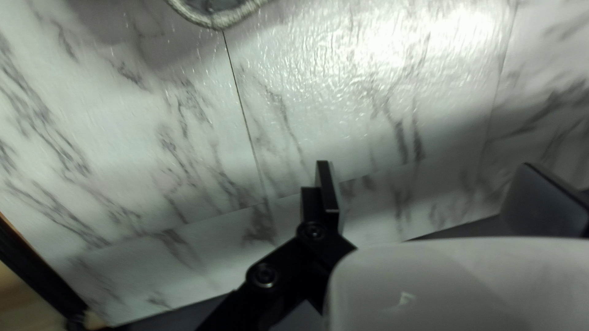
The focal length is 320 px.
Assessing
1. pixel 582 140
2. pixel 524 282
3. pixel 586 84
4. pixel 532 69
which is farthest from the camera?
pixel 582 140

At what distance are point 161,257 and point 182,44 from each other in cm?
27.6

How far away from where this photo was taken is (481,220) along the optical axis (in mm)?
533

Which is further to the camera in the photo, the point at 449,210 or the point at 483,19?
the point at 449,210

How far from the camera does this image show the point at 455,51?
35.4 centimetres

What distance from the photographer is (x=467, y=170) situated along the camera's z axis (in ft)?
1.519

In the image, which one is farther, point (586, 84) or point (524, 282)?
point (586, 84)

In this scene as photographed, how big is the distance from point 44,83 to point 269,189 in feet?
0.819

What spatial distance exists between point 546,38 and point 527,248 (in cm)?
41.4

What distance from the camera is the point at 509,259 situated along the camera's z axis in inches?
2.93

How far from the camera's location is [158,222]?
0.396 metres

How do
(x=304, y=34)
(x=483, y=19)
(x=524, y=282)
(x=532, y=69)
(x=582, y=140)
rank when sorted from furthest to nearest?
(x=582, y=140) → (x=532, y=69) → (x=483, y=19) → (x=304, y=34) → (x=524, y=282)

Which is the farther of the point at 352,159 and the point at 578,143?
the point at 578,143

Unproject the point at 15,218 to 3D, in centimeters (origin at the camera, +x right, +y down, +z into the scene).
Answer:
(-29.5, 5.6, 35.3)

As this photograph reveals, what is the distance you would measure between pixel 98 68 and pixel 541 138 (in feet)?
1.834

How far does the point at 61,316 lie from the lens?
0.432 metres

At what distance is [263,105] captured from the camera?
1.123 feet

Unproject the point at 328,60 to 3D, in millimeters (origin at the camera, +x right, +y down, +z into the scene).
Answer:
(44, -110, 330)

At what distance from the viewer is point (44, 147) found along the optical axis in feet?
1.042

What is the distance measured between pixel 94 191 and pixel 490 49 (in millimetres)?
467

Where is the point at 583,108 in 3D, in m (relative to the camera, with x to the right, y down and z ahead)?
(0.409, -0.082, 0.443)

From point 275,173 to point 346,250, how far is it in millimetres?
302

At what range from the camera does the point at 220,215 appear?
41.1 centimetres
